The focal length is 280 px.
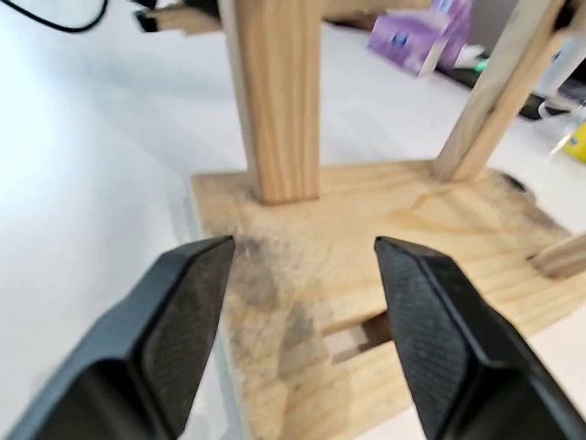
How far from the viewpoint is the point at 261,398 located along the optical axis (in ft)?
0.327

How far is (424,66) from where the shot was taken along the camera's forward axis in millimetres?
519

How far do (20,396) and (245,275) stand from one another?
91 millimetres

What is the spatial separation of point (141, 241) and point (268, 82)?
0.107 m

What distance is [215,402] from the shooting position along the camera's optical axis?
0.351 feet

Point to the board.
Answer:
(385, 229)

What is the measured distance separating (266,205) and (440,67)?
2.027ft

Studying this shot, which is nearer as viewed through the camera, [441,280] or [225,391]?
[441,280]

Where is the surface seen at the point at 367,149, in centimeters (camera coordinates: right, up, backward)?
(7.3, 8.7, -28.4)

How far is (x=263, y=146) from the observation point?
0.150m

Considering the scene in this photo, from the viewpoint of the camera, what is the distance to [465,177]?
0.235 m

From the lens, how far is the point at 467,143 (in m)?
0.212

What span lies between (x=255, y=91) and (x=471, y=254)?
0.160 meters

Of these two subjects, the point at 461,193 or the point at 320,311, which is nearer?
the point at 320,311

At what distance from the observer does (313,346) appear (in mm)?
116

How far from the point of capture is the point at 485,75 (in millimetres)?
196

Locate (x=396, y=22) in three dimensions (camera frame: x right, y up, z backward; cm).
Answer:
(18.3, 38.6, -50.6)

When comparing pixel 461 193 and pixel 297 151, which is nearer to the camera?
pixel 297 151
